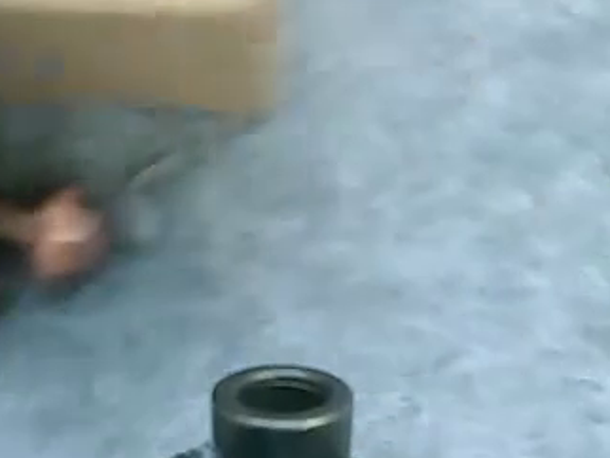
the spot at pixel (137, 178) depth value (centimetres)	18.1
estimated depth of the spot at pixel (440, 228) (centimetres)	17.9
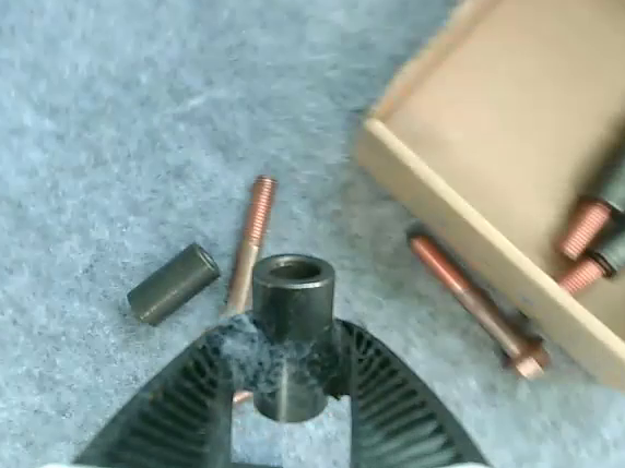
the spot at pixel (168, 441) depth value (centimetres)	8.4
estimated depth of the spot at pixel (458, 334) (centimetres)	21.2
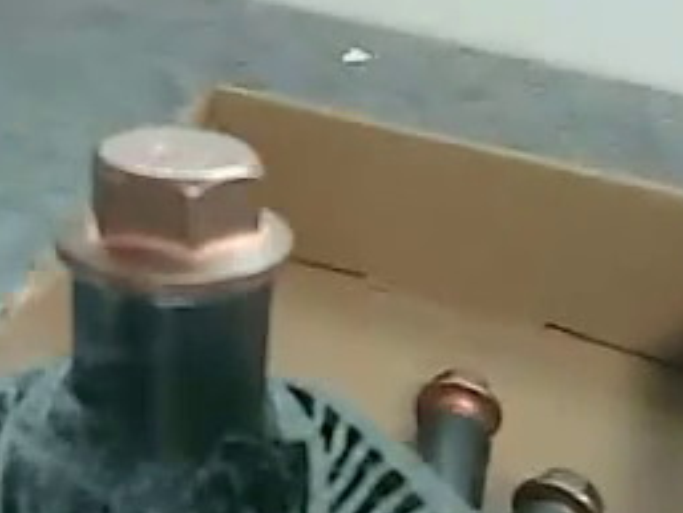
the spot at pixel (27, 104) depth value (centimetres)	41.6
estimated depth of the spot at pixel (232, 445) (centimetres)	10.7
